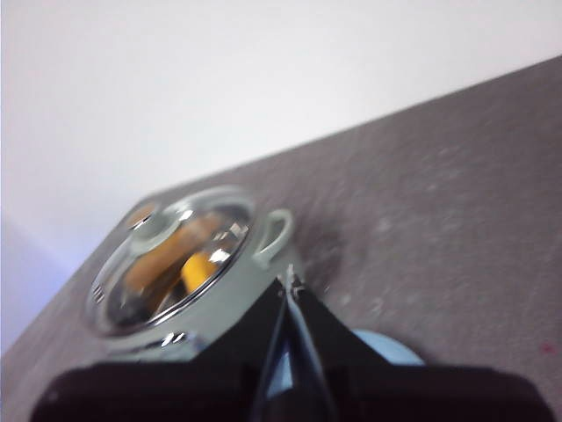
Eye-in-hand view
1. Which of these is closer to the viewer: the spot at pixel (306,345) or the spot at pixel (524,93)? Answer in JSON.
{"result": "spot at pixel (306,345)"}
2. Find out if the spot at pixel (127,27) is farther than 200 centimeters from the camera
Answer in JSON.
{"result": false}
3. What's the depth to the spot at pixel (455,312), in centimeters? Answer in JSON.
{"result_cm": 38.4}
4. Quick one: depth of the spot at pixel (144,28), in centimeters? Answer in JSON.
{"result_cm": 79.4}
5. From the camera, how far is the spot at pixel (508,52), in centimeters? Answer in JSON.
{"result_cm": 65.0}
